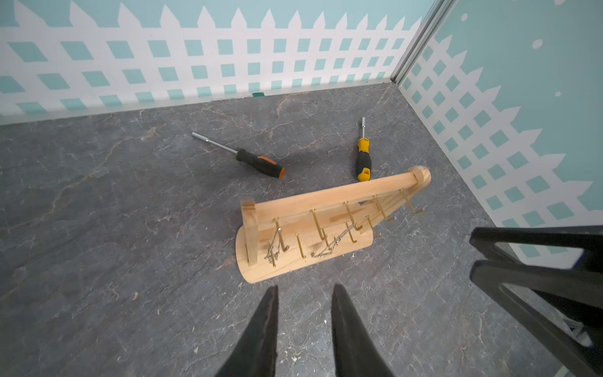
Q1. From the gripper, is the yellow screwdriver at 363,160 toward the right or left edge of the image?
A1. Right

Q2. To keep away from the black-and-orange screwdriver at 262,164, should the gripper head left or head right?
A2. Right

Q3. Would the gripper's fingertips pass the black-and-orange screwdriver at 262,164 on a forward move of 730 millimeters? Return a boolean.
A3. True

